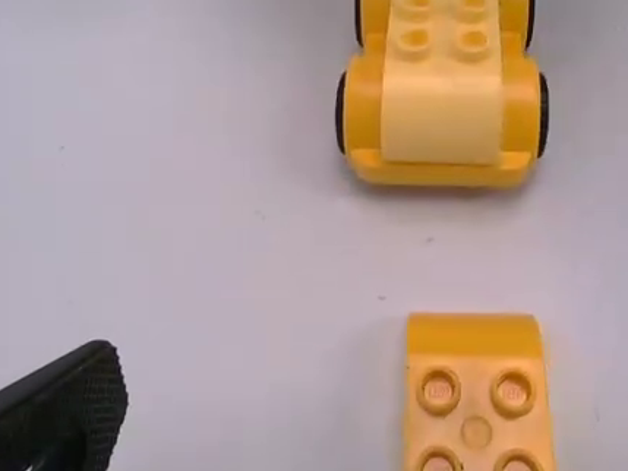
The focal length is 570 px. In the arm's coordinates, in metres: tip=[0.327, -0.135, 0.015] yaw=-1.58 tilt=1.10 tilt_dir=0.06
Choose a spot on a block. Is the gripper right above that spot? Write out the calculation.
Block: pixel (479, 413)
Spot straight below the gripper: (419, 417)
Gap right in the image ≈ 0.012 m
Gap up in the image ≈ 0.000 m
Image right, in the arm's axes = (cos(yaw), sin(yaw)) = (cos(-1.58), sin(-1.58)) = (-0.009, -1.000)
Image up, in the arm's axes = (-sin(yaw), cos(yaw)) = (1.000, -0.009)
Move = gap right · image right + gap up · image up = 0.012 · (-0.009, -1.000) + 0.000 · (1.000, -0.009) = (0.000, -0.012) m
Target = tip + move = (0.327, -0.135) + (0.000, -0.012) = (0.327, -0.147) m
Distance to move = √(0.000² + (-0.012)²) = 0.012 m
Lined up (within 0.02 m)? 0.012 < 0.02, so yes
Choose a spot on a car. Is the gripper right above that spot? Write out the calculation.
Car: pixel (442, 87)
Spot straight below the gripper: (419, 417)
Gap right in the image ≈ 0.010 m
Gap up in the image ≈ 0.076 m
Image right, in the arm's axes = (cos(yaw), sin(yaw)) = (cos(-1.58), sin(-1.58)) = (-0.009, -1.000)
Image up, in the arm's axes = (-sin(yaw), cos(yaw)) = (1.000, -0.009)
Move = gap right · image right + gap up · image up = 0.010 · (-0.009, -1.000) + 0.076 · (1.000, -0.009) = (0.076, -0.011) m
Target = tip + move = (0.327, -0.135) + (0.076, -0.011) = (0.403, -0.146) m
Distance to move = √(0.076² + (-0.011)²) = 0.077 m
Lined up (within 0.02 m)? 0.077 ≥ 0.02, so no
